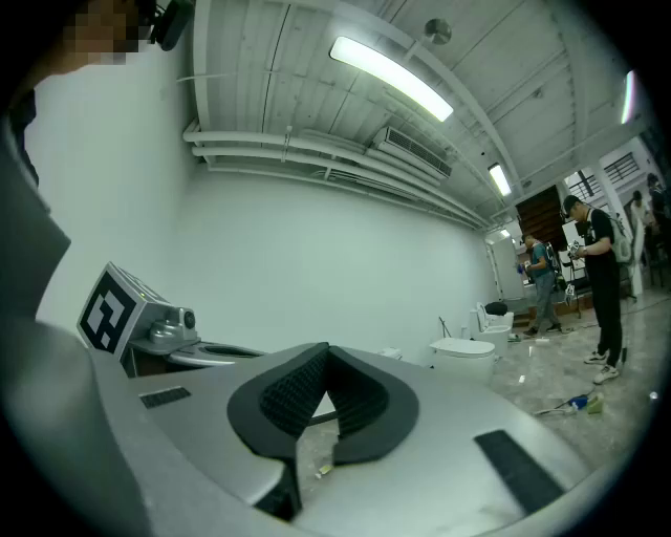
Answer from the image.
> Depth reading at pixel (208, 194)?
4.1 ft
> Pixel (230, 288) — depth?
3.8 ft
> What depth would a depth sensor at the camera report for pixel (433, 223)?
8.1 ft
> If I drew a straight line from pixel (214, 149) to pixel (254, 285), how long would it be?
4.3 ft
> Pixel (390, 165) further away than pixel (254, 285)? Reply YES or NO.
YES
